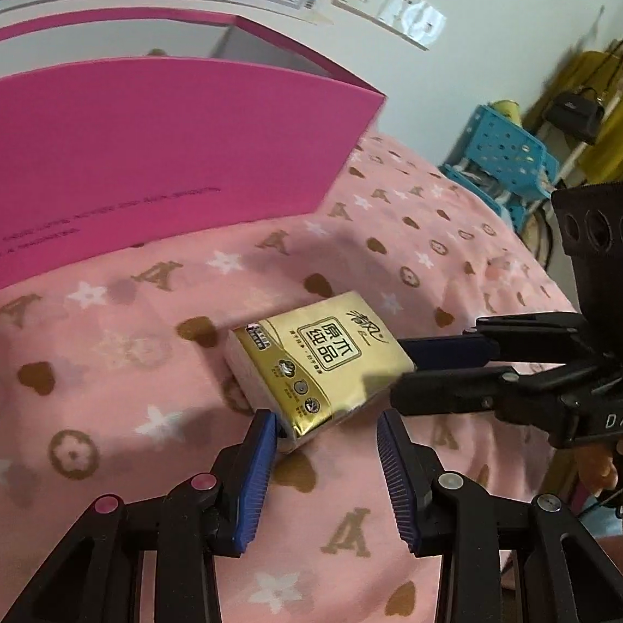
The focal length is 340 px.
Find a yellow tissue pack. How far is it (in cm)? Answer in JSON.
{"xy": [313, 363], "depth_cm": 13.3}
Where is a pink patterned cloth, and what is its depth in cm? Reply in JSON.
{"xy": [86, 380], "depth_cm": 11.1}
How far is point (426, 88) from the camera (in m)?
0.536
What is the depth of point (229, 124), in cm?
13.3
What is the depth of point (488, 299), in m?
0.273
